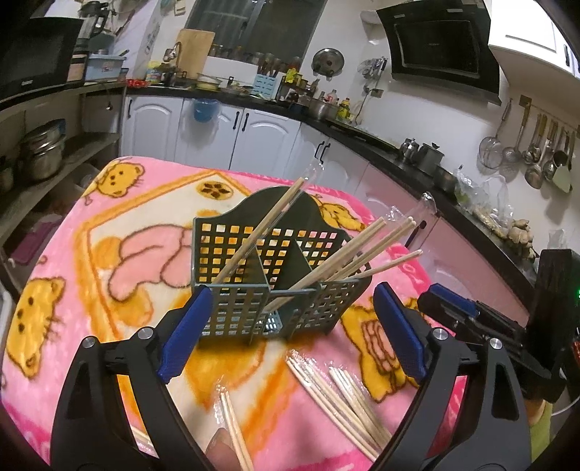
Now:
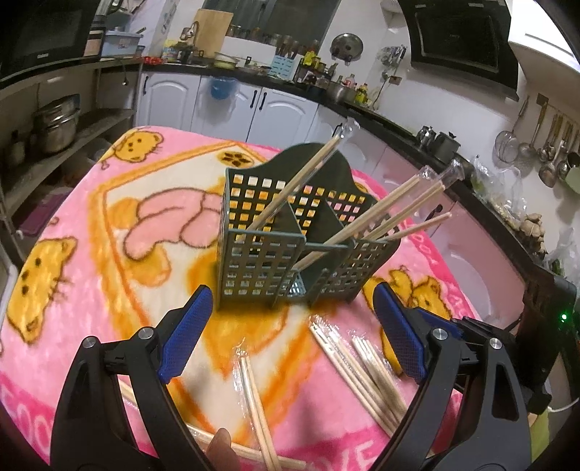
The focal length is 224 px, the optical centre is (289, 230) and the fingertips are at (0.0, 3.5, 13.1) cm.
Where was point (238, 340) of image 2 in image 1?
[217, 377]
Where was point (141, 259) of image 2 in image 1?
[125, 300]
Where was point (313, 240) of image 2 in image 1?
[285, 278]
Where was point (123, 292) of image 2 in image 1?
[111, 332]
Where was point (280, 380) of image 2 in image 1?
[259, 412]
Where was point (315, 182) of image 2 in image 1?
[283, 224]
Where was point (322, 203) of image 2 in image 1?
[292, 243]
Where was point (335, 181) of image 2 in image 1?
[304, 221]
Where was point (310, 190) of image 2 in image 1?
[278, 232]
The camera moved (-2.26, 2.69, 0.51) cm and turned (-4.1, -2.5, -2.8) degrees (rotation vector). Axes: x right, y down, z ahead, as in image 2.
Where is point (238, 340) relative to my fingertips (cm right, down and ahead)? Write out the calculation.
Match in image 1: (217, 377)
Lens distortion: too large to triangulate
Depth: about 19.5 cm
Right of the camera: about -5.0 cm
Down from the camera: about 10.7 cm
From the fingertips = (right, down, depth) - fingertips = (-5.0, 10.7, 19.5) - (0.0, 3.5, 13.1) = (-5.0, 7.2, 6.4) cm
If I closed now, would that point be between the fingertips? no
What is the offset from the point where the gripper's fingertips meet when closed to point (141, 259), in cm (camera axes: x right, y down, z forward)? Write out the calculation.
Match in image 1: (125, 300)
Lens distortion: too large to triangulate
Depth: about 21.9 cm
Right of the camera: about -17.3 cm
Down from the camera: about 3.4 cm
From the fingertips = (right, down, depth) - fingertips = (-17.3, 3.4, 21.9) - (0.0, 3.5, 13.1) = (-17.3, -0.1, 8.8) cm
If I closed now, would that point be between the fingertips? no
